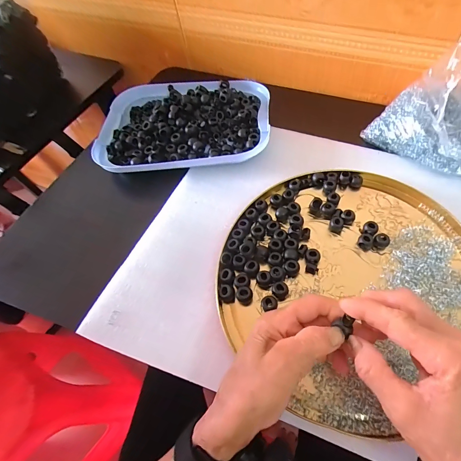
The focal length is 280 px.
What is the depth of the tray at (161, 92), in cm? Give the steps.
Edges: (92, 142), (270, 127)
Actual size ≈ 28.3 cm
Size in the image = √((270 - 92)² + (142 - 127)²) = 179 px
Depth = focal length · actual size / size in the image = 280 · 28.3 / 179 = 44.3 cm
